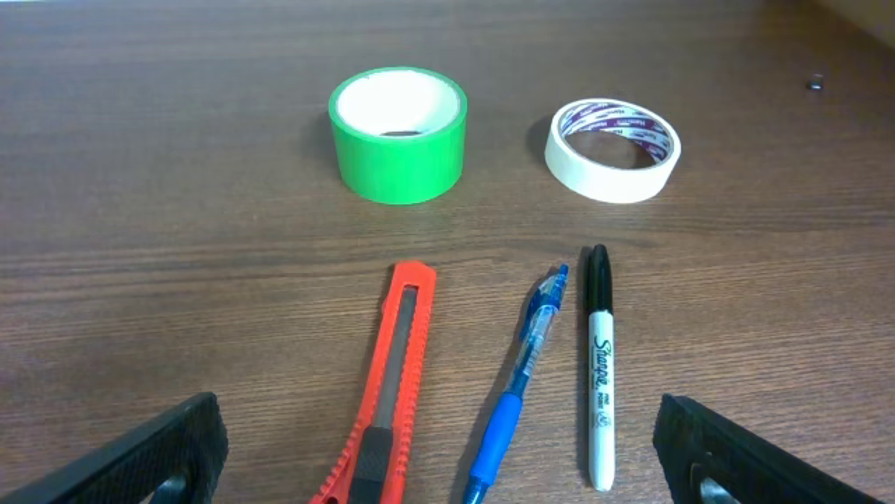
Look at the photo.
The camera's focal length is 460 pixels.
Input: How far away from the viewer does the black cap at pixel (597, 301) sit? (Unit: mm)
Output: 246 mm
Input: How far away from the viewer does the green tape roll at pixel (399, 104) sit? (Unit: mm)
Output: 336 mm
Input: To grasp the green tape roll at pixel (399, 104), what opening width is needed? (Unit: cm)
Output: 8 cm
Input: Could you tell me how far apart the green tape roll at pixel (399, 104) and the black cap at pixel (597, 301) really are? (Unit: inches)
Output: 8 in
